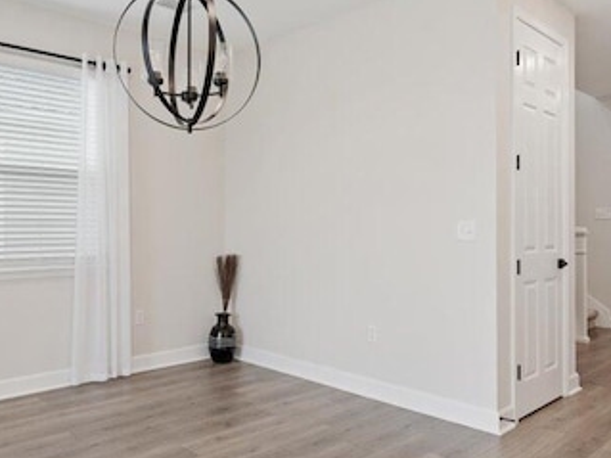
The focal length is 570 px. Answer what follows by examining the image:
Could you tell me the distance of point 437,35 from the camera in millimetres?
3775

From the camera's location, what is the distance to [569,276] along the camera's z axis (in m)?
4.39

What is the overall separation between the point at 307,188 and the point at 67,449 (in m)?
2.56

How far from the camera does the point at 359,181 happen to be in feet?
14.0

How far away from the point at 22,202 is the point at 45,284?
0.64 m

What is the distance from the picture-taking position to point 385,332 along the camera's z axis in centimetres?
412

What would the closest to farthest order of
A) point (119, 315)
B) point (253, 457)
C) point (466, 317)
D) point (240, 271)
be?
point (253, 457) < point (466, 317) < point (119, 315) < point (240, 271)

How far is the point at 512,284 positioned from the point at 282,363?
2.03m

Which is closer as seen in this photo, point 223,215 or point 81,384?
point 81,384

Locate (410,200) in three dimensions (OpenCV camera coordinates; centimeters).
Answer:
(70, -20, 396)

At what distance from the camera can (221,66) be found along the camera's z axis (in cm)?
254

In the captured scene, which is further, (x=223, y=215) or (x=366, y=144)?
(x=223, y=215)

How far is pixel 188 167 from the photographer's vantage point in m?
5.09

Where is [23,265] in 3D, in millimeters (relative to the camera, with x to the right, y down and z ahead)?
(-2065, 264, 4023)

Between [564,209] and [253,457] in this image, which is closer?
[253,457]

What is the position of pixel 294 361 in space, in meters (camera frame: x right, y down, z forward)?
(-0.11, 1.08, 4.75)

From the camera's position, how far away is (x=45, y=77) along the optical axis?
4106 millimetres

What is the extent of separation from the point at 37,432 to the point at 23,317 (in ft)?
3.41

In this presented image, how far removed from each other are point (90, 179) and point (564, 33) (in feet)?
12.1

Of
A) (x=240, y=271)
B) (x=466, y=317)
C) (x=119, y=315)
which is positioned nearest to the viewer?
(x=466, y=317)

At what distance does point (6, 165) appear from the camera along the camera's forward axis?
3.91 m

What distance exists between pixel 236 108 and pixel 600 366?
3936 millimetres

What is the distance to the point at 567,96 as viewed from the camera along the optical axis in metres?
4.34
